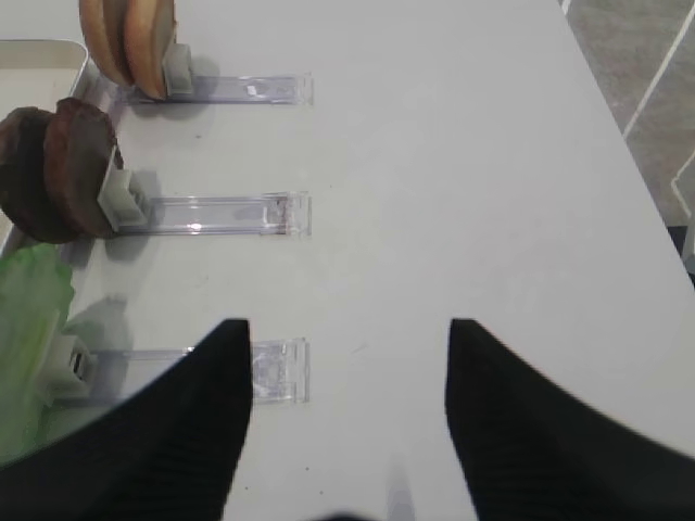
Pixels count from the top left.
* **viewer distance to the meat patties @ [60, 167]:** 27 cm
